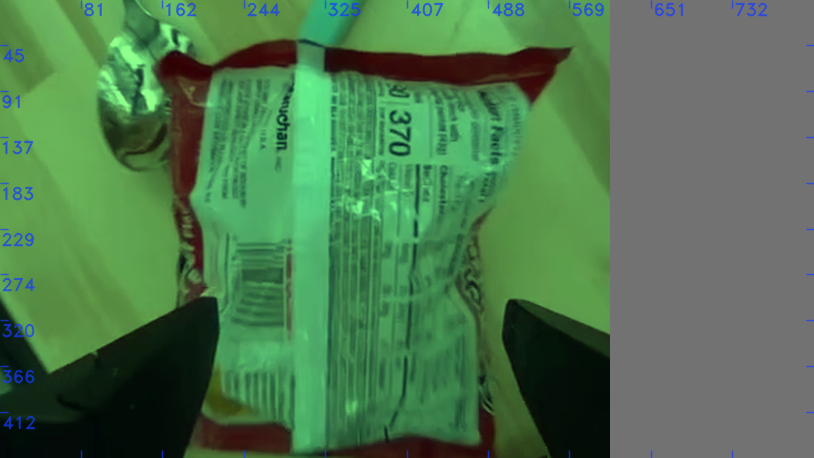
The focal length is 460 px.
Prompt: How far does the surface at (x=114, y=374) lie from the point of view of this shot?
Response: about 3 inches

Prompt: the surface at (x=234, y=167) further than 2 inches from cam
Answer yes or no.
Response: yes

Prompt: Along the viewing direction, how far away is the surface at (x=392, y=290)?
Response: about 5 inches

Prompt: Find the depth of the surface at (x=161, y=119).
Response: about 7 inches

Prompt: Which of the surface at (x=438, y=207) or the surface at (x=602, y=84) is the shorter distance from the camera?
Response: the surface at (x=438, y=207)

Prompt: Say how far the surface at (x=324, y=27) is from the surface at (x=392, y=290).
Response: about 4 inches

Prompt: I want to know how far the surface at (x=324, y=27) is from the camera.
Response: about 7 inches

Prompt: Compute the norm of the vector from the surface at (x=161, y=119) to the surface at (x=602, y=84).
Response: about 6 inches

